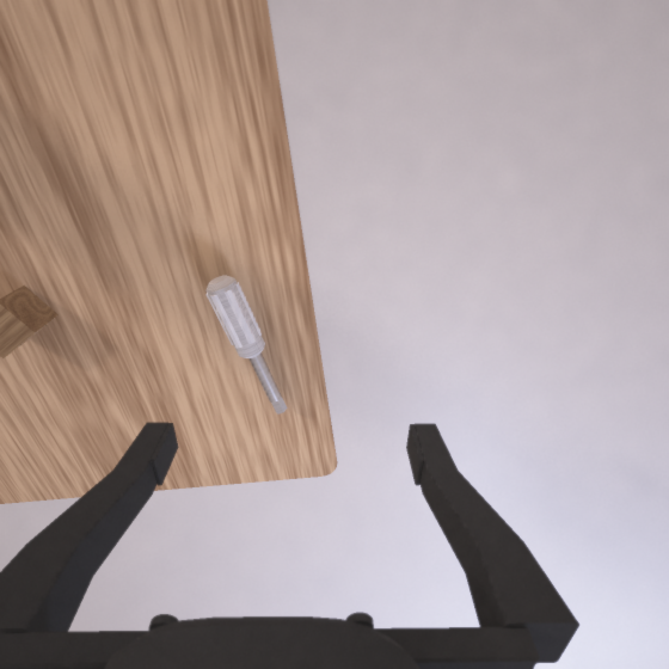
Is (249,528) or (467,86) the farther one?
(249,528)

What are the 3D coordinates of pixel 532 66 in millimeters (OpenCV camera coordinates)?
(85, -115, 175)

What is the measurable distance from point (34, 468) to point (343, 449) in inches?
8.64

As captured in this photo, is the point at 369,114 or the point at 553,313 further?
the point at 553,313

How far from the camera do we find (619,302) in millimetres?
229

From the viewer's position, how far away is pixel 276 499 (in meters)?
0.306

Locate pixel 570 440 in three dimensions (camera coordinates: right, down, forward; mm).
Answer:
(162, 72, 279)

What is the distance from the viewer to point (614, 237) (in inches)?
8.32

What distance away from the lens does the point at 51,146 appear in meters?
0.188

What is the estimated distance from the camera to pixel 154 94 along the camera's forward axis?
0.179 meters

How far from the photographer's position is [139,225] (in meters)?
0.206

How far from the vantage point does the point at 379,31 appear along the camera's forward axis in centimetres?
16.9

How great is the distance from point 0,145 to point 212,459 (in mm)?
211

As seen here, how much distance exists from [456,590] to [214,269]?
13.77 inches

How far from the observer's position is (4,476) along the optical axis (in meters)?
0.291

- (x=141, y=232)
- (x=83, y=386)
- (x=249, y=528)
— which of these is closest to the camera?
(x=141, y=232)

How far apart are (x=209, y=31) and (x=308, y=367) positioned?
17.0 centimetres
